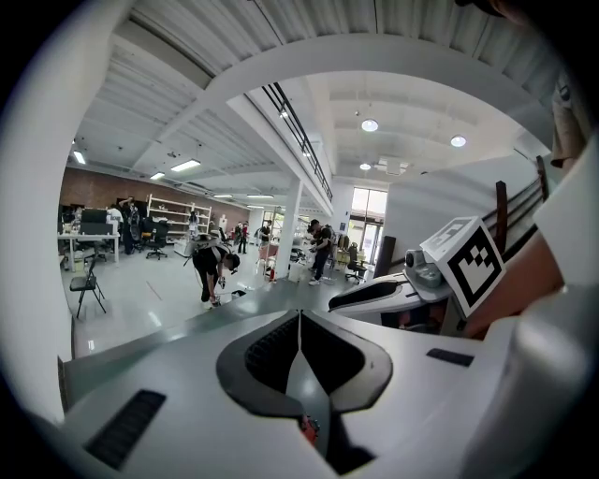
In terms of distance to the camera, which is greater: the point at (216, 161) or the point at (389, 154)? The point at (389, 154).
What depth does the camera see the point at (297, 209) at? Roughly 3.33 m from the viewpoint.
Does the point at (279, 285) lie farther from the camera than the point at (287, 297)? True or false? True.
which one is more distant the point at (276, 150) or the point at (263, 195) The more distant is the point at (263, 195).
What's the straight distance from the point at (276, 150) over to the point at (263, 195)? My estimate is 2.99 m.
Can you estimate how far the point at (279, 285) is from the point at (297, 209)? Close to 1.80 m.
